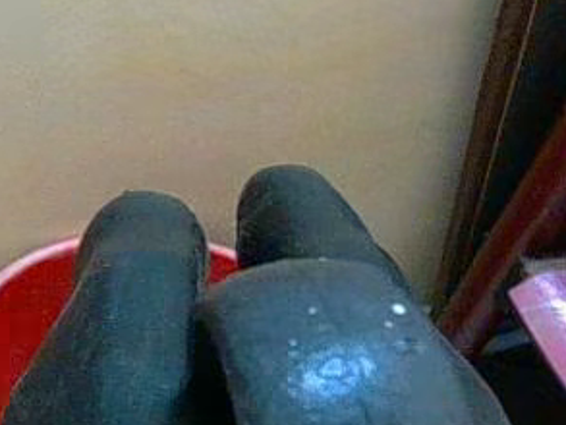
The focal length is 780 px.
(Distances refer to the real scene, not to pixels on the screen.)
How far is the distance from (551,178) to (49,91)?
1.210 feet

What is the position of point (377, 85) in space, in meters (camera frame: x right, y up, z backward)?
(0.073, 0.100, -0.631)

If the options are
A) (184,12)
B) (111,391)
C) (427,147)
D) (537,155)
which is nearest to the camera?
(111,391)

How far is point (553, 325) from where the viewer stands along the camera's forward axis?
605 millimetres

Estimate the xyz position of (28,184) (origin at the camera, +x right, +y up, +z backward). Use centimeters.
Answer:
(-19.9, 2.2, -59.4)

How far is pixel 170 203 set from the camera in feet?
0.297

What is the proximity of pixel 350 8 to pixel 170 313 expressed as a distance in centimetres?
52.9

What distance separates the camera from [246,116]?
0.610 meters

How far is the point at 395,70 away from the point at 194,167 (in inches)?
6.88

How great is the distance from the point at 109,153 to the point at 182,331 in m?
0.547

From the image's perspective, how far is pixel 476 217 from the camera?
695mm

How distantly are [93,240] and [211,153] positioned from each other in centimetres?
54.7

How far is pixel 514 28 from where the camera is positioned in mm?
568

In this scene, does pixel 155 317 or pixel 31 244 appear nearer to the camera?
pixel 155 317

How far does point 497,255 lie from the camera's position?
26.30 inches

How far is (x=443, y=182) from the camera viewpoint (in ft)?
2.456

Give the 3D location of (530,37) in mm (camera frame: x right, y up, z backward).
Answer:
(170, 122, -570)

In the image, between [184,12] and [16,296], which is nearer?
[184,12]

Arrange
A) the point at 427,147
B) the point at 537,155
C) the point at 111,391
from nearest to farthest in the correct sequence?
the point at 111,391 → the point at 537,155 → the point at 427,147

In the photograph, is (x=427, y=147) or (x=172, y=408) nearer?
(x=172, y=408)

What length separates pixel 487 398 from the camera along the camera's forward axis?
0.073m

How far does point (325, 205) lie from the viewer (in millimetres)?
93

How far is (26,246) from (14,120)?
142 millimetres
